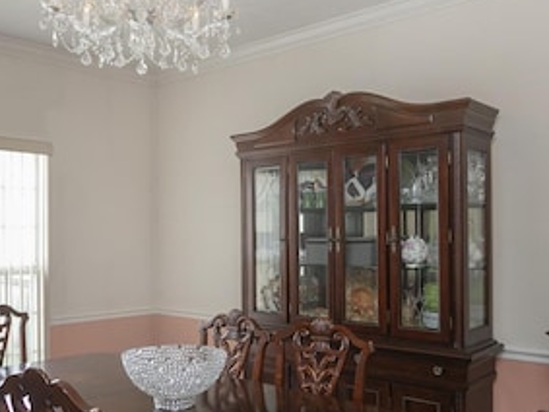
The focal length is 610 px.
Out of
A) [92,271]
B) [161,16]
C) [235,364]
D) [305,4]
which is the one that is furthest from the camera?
[92,271]

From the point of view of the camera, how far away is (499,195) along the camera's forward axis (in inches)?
130

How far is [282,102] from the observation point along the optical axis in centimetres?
423

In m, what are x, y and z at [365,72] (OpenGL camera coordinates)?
(0.55, 0.81, -3.83)

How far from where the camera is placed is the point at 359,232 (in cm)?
339

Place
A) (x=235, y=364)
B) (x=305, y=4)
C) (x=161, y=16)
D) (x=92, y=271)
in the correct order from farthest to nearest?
(x=92, y=271) → (x=305, y=4) → (x=235, y=364) → (x=161, y=16)

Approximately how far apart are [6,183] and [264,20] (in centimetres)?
205

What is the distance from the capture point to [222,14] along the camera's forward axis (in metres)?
2.39

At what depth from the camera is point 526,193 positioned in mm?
3198

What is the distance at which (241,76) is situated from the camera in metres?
4.47

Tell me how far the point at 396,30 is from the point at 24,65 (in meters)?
2.52

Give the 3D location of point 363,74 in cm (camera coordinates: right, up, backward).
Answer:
(54, 80, -384)

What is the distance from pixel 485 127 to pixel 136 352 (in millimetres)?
2098

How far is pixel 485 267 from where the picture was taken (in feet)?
10.6

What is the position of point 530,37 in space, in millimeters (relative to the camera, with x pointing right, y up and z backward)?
(1297, 851, -3227)

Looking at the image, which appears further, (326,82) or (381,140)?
(326,82)

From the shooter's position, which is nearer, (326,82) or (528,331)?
(528,331)

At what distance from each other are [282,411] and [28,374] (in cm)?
101

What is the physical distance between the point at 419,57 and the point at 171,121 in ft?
6.99

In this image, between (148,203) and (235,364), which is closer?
(235,364)

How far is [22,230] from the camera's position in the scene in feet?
13.6

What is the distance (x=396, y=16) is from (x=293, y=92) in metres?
0.84

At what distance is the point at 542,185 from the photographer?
10.3 ft
